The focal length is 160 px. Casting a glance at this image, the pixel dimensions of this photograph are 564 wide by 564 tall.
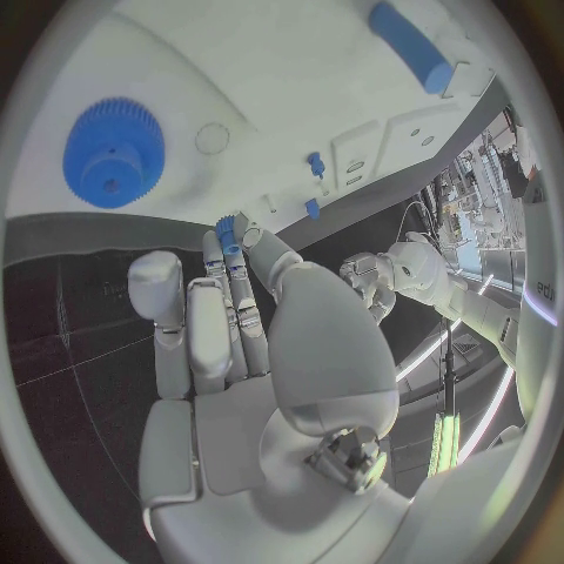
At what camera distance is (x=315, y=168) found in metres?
0.143

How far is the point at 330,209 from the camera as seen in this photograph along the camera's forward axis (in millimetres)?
342

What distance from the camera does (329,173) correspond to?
0.604ft

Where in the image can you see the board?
(353, 82)

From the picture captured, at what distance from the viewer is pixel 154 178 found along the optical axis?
0.073 m

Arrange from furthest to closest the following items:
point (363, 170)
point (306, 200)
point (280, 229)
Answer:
point (280, 229) → point (306, 200) → point (363, 170)

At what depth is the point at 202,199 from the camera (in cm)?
14.1

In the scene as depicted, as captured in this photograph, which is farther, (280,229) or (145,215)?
(280,229)

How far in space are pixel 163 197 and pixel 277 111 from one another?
0.109m

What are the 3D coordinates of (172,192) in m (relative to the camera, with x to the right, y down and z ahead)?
(-0.090, -0.062, 0.111)

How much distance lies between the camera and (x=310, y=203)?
248 mm

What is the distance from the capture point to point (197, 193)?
0.130m

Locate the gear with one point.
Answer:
[113, 154]

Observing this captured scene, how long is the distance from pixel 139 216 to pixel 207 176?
3.03 inches

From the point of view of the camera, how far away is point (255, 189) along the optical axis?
167 millimetres

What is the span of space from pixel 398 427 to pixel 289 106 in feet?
11.234

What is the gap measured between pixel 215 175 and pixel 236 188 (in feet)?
0.108

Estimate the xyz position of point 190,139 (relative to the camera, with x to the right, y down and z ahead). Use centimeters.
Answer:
(-5.5, -7.3, 7.7)

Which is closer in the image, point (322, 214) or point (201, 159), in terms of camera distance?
point (201, 159)
